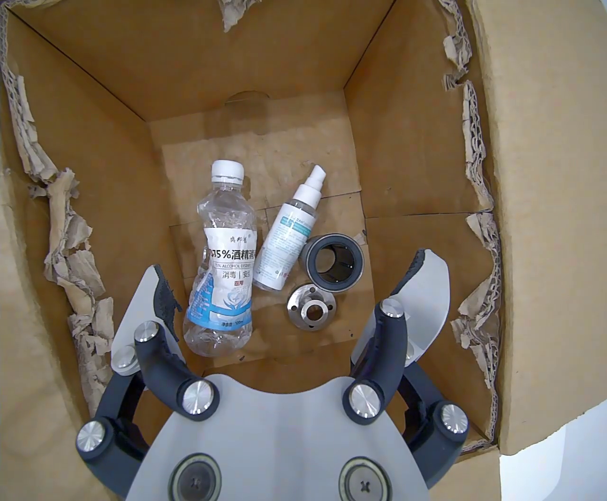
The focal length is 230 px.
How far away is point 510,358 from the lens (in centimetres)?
12.0

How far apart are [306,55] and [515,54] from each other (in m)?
0.153

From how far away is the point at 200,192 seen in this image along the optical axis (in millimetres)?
261

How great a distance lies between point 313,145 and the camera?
0.265m

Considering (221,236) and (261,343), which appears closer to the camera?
(221,236)

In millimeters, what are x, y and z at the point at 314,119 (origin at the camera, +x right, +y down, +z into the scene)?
(28, -145, 262)

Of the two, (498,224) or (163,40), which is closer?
(498,224)

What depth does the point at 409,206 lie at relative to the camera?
187 millimetres

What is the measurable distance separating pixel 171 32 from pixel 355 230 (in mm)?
244

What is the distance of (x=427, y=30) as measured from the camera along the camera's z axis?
0.409 feet

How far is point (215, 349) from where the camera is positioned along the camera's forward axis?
21.5 cm

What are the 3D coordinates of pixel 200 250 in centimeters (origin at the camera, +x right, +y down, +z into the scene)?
(-10.5, 0.7, 26.7)

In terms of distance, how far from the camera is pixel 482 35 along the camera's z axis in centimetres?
9.8

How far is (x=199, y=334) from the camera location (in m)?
0.209

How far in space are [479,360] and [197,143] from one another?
0.319 metres

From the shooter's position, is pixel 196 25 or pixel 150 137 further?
pixel 150 137

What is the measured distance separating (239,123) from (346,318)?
265 millimetres

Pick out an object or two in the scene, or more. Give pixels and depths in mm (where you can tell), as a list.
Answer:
- clear bottle (222, 266)
- small spray bottle (287, 236): 234 mm
- dark ring (332, 261)
